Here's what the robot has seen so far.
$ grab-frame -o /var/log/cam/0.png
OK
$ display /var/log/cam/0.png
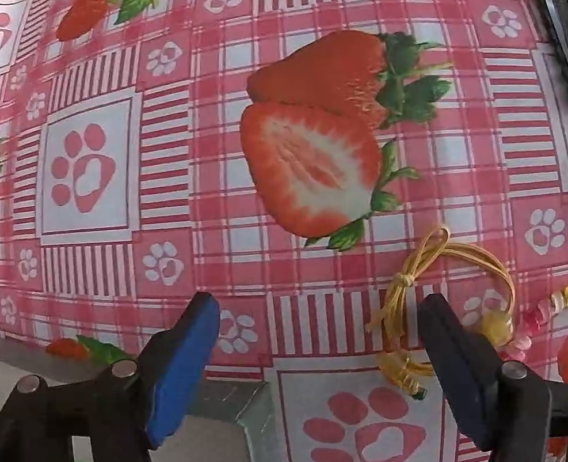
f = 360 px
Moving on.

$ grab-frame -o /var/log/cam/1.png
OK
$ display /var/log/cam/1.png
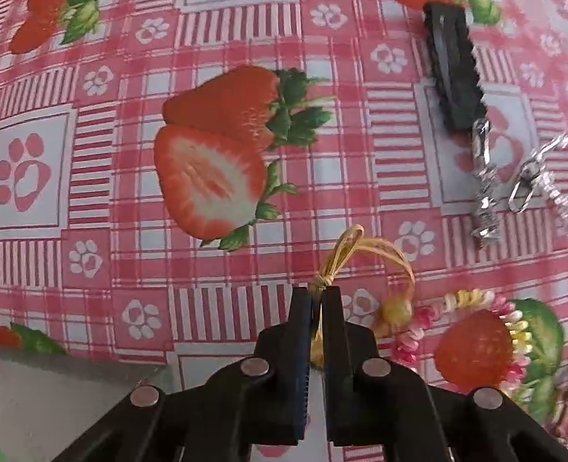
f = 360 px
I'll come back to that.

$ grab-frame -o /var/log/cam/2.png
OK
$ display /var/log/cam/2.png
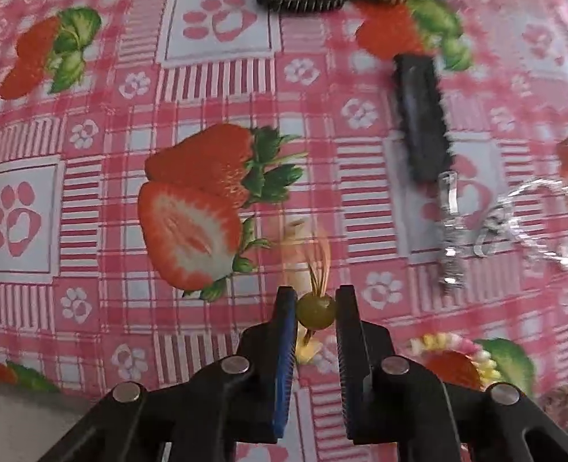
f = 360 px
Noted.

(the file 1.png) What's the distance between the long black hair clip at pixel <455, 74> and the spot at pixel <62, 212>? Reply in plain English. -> I get 21.6 cm.
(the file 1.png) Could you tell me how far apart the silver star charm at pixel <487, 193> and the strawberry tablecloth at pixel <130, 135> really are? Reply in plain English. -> They're about 17.7 cm apart.
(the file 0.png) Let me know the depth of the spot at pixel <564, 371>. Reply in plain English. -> It's about 10.8 cm away.
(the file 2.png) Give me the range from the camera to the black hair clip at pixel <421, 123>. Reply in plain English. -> About 17.8 cm from the camera.
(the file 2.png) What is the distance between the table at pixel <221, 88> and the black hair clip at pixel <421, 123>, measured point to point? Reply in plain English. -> They're about 11.2 cm apart.
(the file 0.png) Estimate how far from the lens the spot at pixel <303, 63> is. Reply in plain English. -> Somewhere near 13.4 cm.
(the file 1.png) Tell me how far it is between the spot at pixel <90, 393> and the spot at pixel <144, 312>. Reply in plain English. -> Best guess: 5.3 cm.
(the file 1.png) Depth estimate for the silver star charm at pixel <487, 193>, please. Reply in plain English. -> Somewhere near 15.0 cm.
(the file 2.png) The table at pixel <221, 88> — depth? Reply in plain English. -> Around 18.4 cm.
